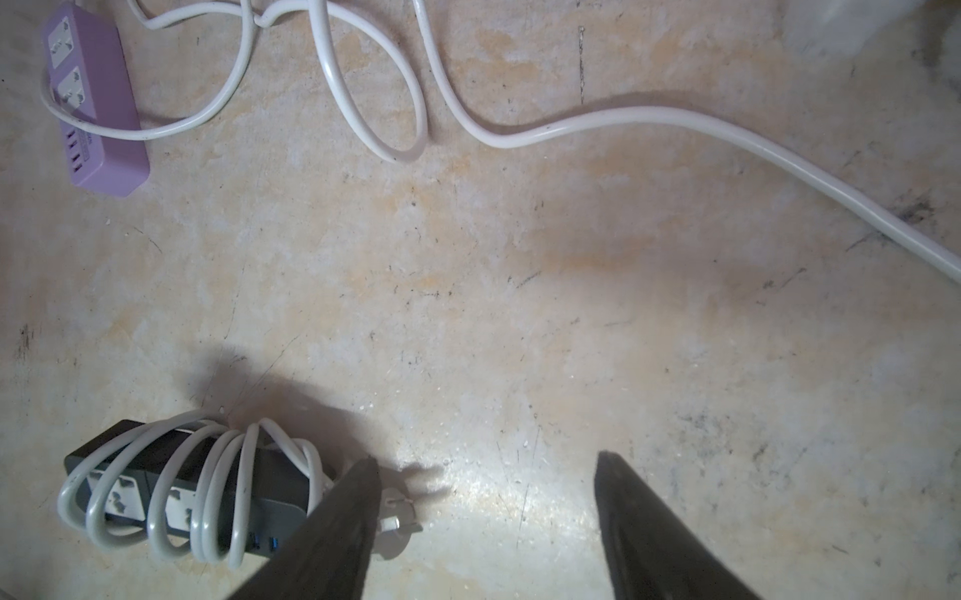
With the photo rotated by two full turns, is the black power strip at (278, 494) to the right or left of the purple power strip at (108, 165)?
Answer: Right.
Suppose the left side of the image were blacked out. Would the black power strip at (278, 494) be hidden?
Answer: Yes.
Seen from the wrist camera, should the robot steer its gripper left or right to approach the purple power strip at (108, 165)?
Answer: Left.
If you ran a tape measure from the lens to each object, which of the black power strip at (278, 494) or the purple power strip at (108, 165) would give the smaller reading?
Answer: The black power strip.
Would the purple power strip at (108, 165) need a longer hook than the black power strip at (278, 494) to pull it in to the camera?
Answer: Yes.
